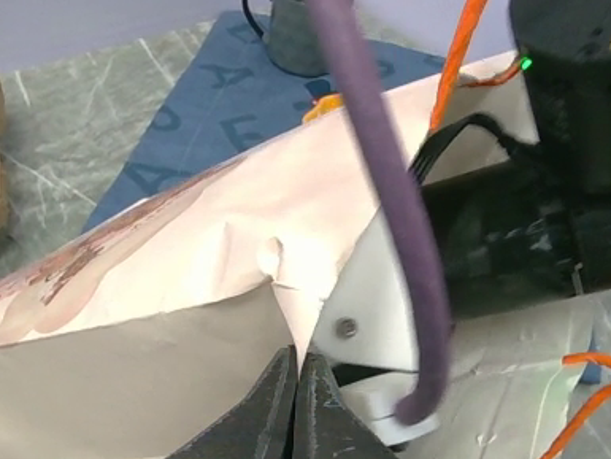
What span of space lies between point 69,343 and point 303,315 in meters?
0.075

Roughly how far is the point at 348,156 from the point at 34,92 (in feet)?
1.837

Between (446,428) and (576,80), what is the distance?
0.162 m

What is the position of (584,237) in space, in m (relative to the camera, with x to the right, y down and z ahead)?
(0.092, 0.003, 0.200)

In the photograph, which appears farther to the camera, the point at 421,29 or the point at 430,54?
the point at 421,29

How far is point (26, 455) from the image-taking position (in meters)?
0.200

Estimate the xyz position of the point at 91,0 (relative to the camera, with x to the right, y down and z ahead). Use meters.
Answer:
(-0.227, -0.241, 0.692)

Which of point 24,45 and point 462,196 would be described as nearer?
point 462,196

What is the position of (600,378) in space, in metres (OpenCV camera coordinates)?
(0.236, 0.119, 0.476)

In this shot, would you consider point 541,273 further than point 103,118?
No

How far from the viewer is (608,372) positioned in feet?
1.601

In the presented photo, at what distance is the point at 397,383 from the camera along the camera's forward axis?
0.159 m

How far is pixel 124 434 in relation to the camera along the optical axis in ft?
0.590

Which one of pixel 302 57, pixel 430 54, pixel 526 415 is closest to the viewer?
pixel 526 415

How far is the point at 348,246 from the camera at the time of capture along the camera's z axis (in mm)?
145

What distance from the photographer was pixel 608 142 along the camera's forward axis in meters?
0.167

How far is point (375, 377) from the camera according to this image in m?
0.160

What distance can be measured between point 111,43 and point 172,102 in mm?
137

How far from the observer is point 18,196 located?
52.8cm

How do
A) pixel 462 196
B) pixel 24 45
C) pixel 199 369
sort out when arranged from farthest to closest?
pixel 24 45, pixel 462 196, pixel 199 369

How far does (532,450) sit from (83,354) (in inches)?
7.19

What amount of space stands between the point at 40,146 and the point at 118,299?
0.463 meters

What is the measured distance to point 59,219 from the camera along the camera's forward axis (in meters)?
0.516
